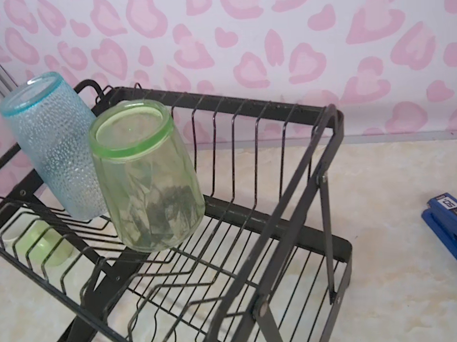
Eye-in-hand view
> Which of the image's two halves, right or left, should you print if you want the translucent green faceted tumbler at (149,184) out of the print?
Right
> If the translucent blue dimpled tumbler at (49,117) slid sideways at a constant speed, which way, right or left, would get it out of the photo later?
Right
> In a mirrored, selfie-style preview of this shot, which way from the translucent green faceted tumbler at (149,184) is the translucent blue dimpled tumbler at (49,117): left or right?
Right
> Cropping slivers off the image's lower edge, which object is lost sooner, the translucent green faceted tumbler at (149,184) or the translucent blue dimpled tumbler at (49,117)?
The translucent green faceted tumbler
